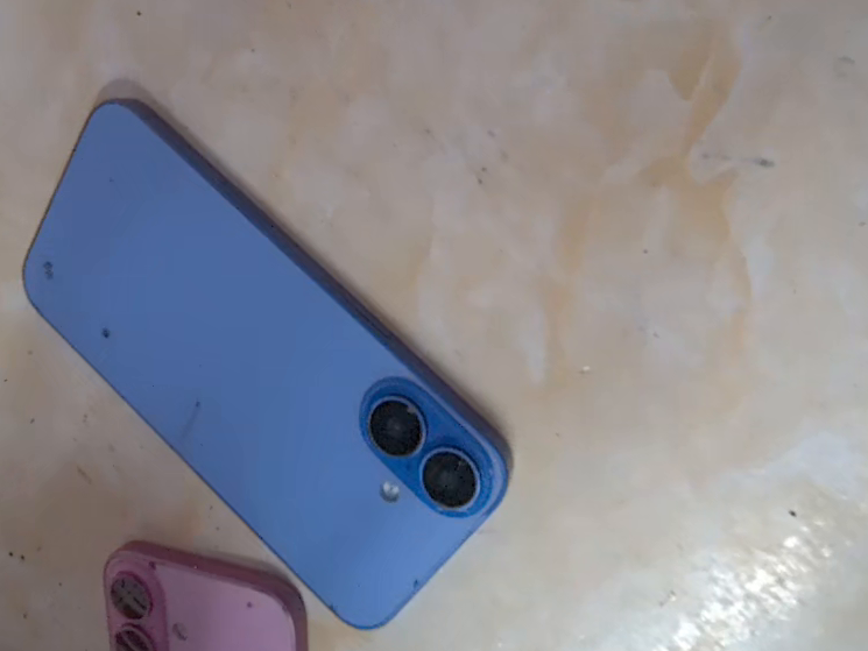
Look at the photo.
**Which direction, right or left, would a robot push the pink-cased phone at (205, 623) to get it to the blue phone at (337, 444)?
A) left
B) right**
B

**In this photo, which way must the blue phone at (337, 444) travel vertically to reach the pink-cased phone at (205, 623): up or down?
A) down
B) up**
A

